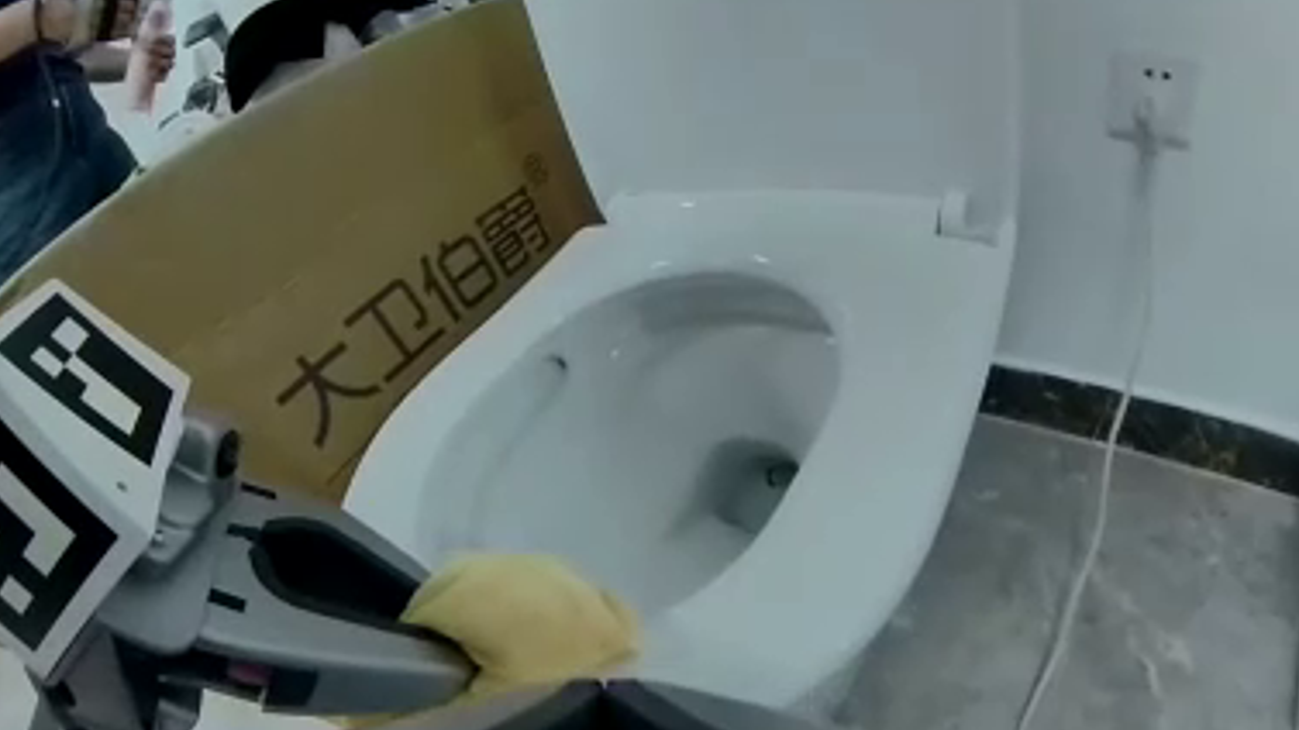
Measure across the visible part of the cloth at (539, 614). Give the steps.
True size ≈ 7.1 cm
Endpoints: (434, 631), (622, 602)
Size in pixels = √((622 − 434)² + (631 − 602)²) = 190 px
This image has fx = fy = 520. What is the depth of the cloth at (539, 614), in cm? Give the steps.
Distance from the camera = focal length × true size / size in pixels = 520 × 7.1 / 190 = 19.4 cm
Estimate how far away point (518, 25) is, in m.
0.464
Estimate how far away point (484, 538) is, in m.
0.378
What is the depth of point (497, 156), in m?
0.502
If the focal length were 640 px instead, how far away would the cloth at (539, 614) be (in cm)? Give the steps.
Distance from the camera = focal length × true size / size in pixels = 640 × 7.1 / 190 = 23.9 cm
